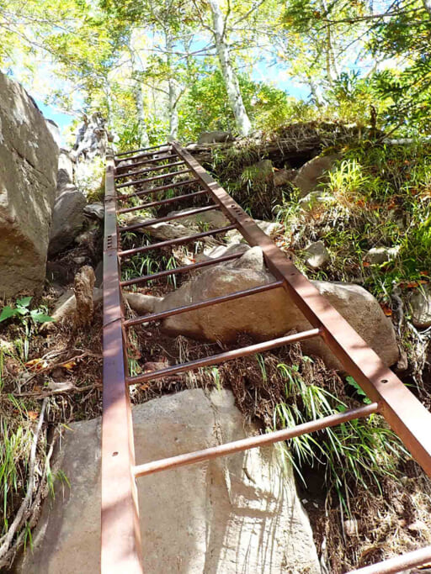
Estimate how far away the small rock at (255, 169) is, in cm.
430.1
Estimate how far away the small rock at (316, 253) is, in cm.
309.0
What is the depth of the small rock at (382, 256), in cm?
295.3
